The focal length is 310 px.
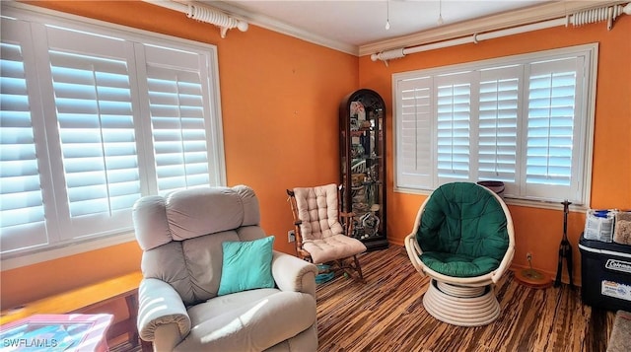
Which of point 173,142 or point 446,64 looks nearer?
point 173,142

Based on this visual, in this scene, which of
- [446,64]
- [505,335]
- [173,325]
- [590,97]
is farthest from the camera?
[446,64]

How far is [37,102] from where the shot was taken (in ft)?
5.97

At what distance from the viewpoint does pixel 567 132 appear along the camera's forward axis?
2.78 m

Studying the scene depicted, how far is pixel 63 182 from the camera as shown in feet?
6.32

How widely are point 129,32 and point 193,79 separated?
51cm

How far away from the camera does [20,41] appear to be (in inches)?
68.8

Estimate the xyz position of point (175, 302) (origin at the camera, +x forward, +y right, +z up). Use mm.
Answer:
(1646, -733, -663)

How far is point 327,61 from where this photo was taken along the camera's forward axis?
3670mm

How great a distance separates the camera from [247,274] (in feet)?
6.66

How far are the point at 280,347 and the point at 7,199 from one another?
5.65 ft

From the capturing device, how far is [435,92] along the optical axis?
11.6 feet

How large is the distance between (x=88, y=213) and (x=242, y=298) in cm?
115

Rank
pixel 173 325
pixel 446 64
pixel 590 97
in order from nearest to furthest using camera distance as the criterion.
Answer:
pixel 173 325
pixel 590 97
pixel 446 64

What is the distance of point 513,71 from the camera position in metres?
3.01

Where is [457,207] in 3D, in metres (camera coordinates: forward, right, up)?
(2.75, 1.25, -0.28)

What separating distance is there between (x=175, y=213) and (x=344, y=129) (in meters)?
2.21

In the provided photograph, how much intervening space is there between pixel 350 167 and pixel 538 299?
2.13 m

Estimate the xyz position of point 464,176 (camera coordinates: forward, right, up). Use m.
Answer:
(3.44, 1.64, 0.00)

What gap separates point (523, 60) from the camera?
2949mm

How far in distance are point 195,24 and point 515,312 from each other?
11.2 ft

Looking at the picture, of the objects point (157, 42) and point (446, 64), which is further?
point (446, 64)

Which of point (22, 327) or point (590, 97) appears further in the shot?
point (590, 97)
